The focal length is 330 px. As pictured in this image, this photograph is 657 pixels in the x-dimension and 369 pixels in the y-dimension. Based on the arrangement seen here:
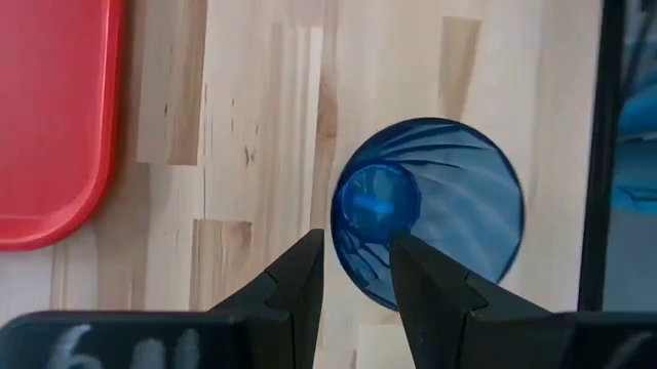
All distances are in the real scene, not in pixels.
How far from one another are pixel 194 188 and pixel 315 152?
0.093 metres

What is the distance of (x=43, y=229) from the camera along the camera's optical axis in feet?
0.710

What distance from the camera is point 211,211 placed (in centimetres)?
24.4

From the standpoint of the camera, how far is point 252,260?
247 millimetres

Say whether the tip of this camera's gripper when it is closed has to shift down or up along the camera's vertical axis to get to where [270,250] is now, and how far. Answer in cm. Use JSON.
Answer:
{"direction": "down", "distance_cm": 2.8}

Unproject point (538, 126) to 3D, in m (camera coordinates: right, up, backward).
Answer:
(0.169, 0.050, -0.268)

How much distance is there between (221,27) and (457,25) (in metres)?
0.183

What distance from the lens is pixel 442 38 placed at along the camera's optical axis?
0.856ft

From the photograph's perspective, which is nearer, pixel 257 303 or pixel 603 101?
pixel 257 303

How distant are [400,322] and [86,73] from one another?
29.6 centimetres

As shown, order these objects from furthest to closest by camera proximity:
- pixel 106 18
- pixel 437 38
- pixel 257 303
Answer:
pixel 437 38 > pixel 106 18 > pixel 257 303

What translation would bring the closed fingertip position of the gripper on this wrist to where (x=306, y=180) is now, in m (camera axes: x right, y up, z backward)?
(-0.028, 0.024, -0.141)

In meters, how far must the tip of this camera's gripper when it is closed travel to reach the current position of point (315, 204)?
0.144

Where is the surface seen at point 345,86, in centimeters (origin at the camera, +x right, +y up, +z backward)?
(1.1, 7.7, -25.4)

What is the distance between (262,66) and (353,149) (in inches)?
3.63

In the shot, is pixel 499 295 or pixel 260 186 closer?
pixel 499 295

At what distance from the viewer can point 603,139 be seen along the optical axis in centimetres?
27.4

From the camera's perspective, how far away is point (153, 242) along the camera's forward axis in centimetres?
24.0

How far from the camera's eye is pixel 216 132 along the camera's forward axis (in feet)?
0.802

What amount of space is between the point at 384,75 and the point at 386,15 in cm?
4.7

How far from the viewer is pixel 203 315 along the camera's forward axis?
36 mm

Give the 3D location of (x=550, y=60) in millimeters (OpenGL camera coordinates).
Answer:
(180, 104, -270)

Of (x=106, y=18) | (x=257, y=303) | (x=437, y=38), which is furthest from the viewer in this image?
(x=437, y=38)

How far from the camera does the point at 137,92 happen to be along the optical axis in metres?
0.239

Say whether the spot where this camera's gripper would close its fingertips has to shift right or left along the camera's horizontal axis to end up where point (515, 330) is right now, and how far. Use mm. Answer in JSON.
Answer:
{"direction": "right", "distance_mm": 16}

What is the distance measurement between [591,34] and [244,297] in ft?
1.138

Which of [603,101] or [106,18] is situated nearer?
[106,18]
